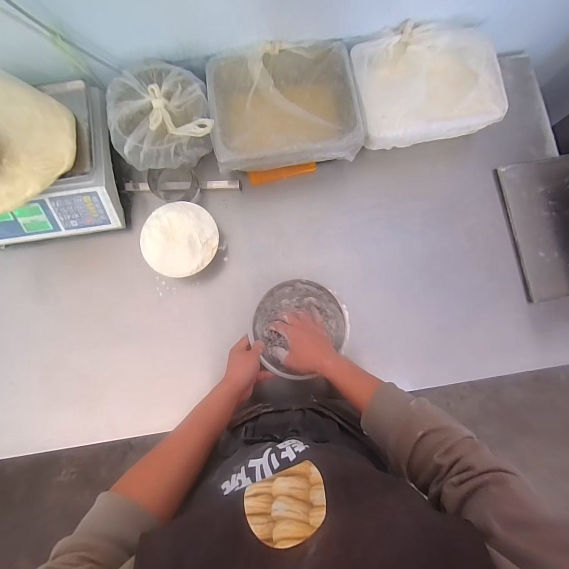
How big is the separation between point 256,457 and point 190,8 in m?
0.835

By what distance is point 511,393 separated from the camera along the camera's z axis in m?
1.468

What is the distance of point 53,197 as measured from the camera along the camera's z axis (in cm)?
65.7

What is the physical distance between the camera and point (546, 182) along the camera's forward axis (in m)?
0.759

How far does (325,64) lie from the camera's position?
0.696 meters

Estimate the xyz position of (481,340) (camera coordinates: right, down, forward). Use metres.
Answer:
(0.470, 0.135, 0.714)

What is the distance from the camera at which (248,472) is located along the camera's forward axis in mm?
344

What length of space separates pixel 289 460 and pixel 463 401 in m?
1.479

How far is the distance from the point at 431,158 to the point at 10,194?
0.964 metres

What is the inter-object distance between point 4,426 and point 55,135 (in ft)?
2.301

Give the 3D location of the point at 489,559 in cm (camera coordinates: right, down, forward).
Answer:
(15.0, 20.1, 21.7)

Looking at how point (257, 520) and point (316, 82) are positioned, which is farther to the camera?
point (316, 82)

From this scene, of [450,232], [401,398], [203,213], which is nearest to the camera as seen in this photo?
[401,398]

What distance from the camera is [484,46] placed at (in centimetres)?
66.9

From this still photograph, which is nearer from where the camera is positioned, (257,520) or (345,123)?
(257,520)

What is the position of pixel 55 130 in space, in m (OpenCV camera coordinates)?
(-0.466, -0.312, 0.606)

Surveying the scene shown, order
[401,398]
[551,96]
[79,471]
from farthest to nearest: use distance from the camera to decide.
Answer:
[79,471] → [551,96] → [401,398]

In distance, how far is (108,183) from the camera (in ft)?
2.231

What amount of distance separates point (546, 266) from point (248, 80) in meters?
0.840

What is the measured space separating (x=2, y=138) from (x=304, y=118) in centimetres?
60.9

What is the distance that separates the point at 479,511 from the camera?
0.947ft

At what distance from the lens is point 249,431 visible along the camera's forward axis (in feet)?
1.363
